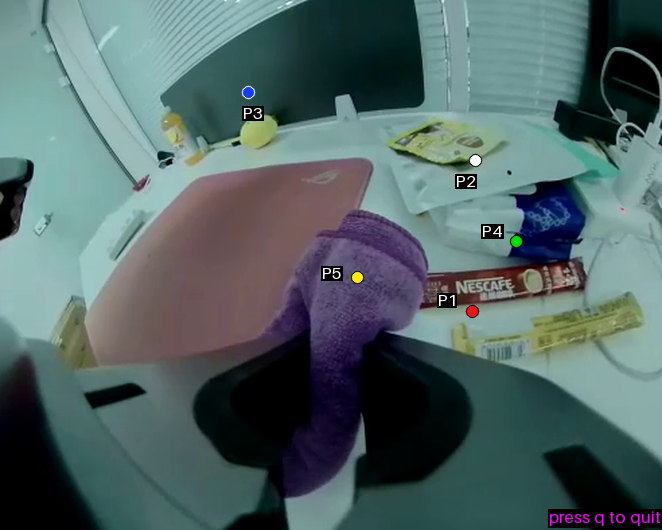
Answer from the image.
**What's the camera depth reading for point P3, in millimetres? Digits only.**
367

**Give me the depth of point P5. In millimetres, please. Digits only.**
92

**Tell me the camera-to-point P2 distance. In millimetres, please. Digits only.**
121

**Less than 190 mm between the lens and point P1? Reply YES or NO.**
YES

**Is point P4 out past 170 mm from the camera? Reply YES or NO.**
NO

